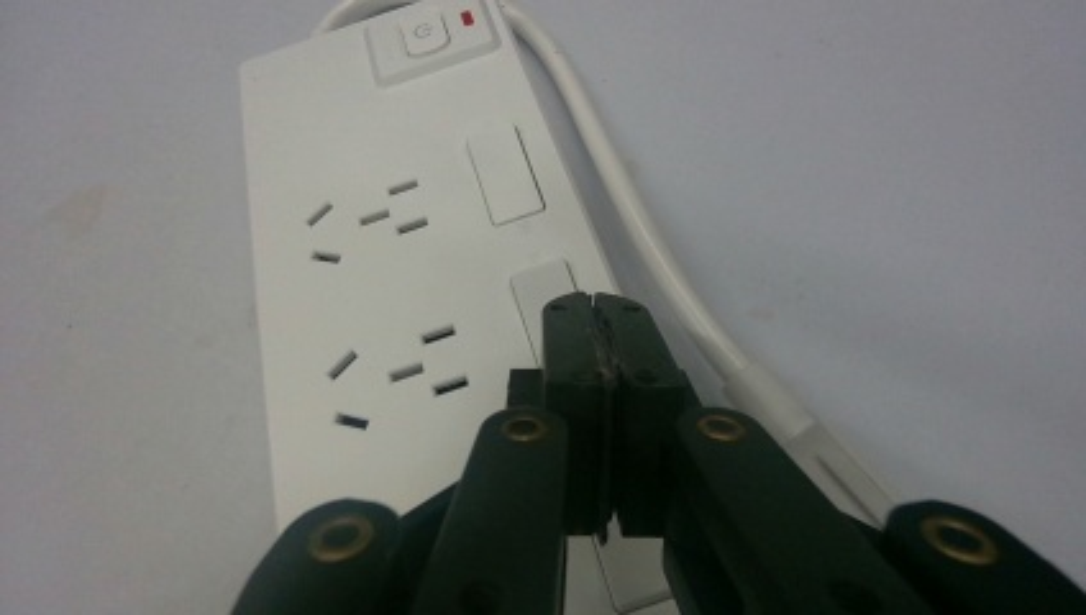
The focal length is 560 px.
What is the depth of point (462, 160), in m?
0.148
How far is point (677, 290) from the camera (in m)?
0.140
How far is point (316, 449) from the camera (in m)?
0.122
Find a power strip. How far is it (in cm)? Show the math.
Position in the image: (423, 237)
Endpoints: (257, 273), (596, 242)
Size in the image = √((596 − 257)² + (273 − 242)²) = 340 px
Real size ≈ 8.7 cm
Depth = focal length × real size / size in the image = 560 × 8.7 / 340 = 14.3 cm
